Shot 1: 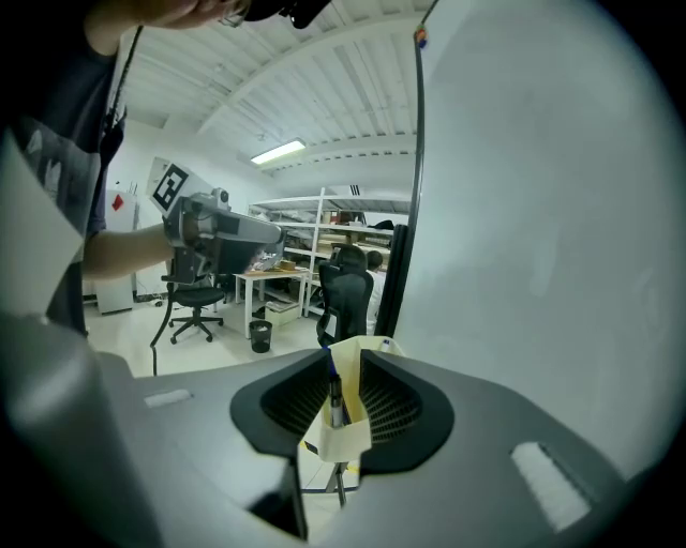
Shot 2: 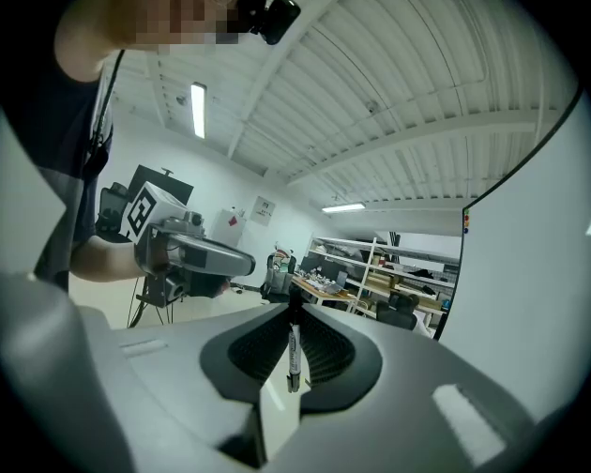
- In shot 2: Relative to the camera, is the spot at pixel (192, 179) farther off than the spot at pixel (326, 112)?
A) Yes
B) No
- A
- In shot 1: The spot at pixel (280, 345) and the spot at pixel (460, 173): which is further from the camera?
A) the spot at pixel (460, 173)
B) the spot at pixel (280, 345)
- B
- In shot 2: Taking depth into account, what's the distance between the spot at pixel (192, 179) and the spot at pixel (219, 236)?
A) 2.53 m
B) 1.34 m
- B
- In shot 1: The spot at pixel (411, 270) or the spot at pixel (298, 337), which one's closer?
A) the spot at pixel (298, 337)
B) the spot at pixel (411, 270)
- B
